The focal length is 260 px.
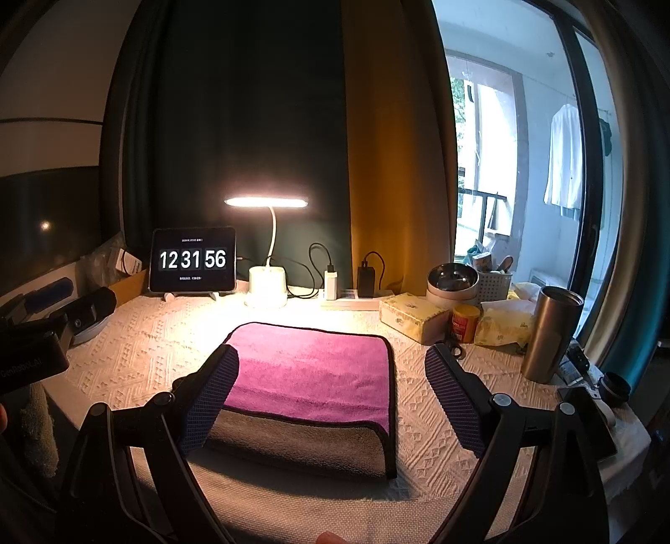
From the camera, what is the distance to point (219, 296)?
1.990ft

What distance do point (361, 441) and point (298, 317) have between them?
344 mm

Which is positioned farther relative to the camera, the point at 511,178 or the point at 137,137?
the point at 511,178

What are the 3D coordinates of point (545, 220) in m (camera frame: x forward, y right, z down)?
(1.737, 1.951, -0.487)

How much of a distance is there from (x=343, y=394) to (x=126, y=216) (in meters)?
0.764

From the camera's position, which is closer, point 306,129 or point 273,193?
point 306,129

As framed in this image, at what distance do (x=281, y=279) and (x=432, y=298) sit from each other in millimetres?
359

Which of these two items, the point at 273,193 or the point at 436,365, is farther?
the point at 273,193

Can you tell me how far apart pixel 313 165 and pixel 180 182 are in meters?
0.391

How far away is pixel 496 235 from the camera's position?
6.775ft

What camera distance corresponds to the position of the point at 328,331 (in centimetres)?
49.7

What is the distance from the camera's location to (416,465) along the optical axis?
0.705ft

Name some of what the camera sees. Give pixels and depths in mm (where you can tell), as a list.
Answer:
- steel tumbler (551, 335)
- red can (465, 322): 442 mm
- tissue pack (413, 316): 465 mm
- bowl (452, 280): 543 mm

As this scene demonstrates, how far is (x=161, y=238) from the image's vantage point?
0.590 meters

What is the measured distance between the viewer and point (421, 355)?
1.382 ft

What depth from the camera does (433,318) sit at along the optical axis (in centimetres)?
45.9

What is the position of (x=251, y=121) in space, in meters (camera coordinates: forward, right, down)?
(0.547, -0.205, -0.386)

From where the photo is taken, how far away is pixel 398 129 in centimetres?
50.5
